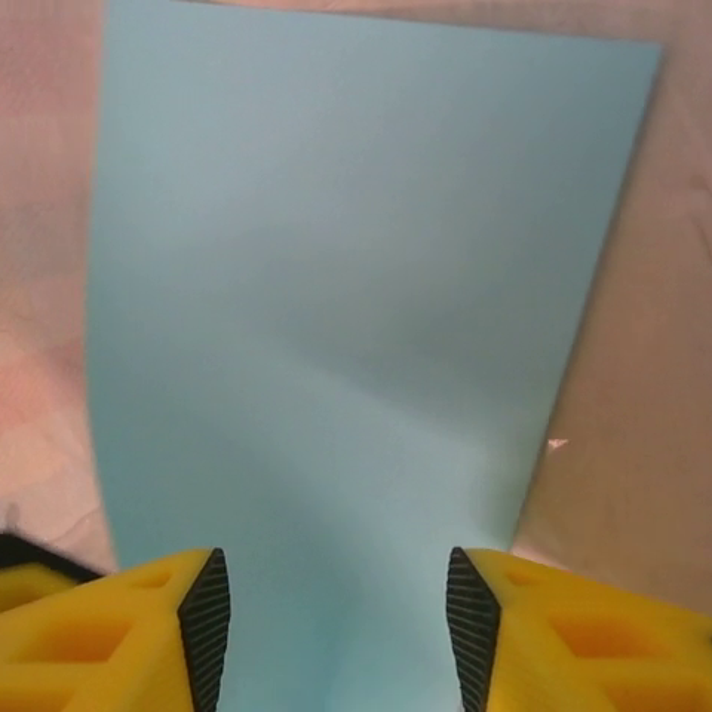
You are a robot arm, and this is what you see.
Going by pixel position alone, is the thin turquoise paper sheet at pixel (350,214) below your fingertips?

no

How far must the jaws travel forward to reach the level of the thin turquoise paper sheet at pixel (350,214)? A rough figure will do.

3 centimeters

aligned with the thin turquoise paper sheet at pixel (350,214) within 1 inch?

no

